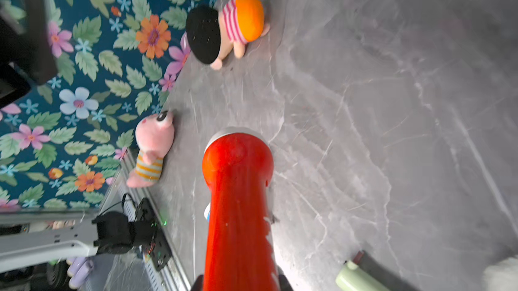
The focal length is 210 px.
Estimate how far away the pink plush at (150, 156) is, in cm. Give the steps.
True size ≈ 18.8 cm
Endpoints: (145, 186), (158, 114)
Apparent size = √((158 − 145)² + (186 − 114)²) = 73 px
Distance from the camera = focal length × true size / apparent size = 210 × 18.8 / 73 = 54.1 cm
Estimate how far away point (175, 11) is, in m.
0.562
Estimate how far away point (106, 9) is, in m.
0.481
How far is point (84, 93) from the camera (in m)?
0.559
